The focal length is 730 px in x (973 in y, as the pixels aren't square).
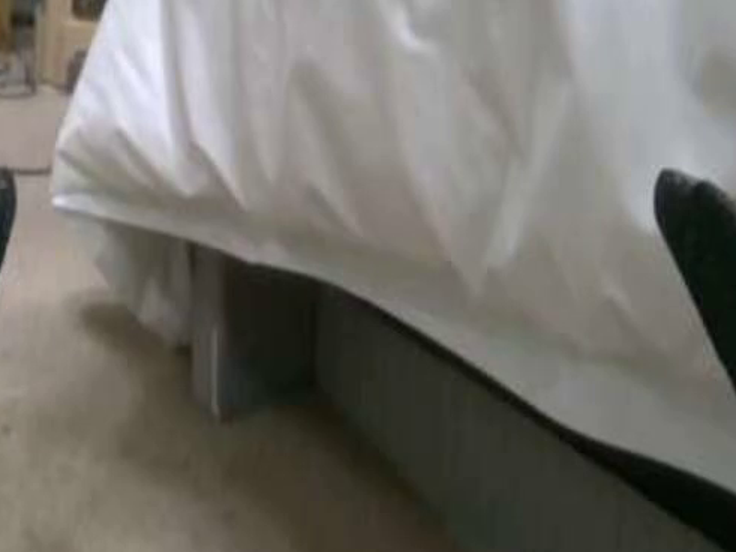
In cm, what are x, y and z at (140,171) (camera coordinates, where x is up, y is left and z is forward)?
(7.1, 21.1, 65.1)

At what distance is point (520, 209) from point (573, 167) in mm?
40

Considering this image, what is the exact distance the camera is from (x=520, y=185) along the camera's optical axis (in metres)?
0.419

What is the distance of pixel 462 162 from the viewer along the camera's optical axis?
0.450 m

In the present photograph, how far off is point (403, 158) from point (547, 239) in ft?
0.360

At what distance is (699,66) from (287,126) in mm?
293

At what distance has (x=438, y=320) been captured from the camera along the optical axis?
0.498 meters

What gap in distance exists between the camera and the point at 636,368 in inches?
15.17

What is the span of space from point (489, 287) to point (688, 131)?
13.5cm

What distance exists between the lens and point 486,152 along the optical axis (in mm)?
438

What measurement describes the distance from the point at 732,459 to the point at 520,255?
12.2 centimetres

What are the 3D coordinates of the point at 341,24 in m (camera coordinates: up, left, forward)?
(0.132, 0.020, 0.505)

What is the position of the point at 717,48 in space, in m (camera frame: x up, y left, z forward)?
(0.076, -0.153, 0.338)

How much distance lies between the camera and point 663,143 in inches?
13.93

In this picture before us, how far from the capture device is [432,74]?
45.9 cm

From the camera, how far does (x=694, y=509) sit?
1.426 ft

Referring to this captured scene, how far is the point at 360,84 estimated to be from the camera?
19.54 inches
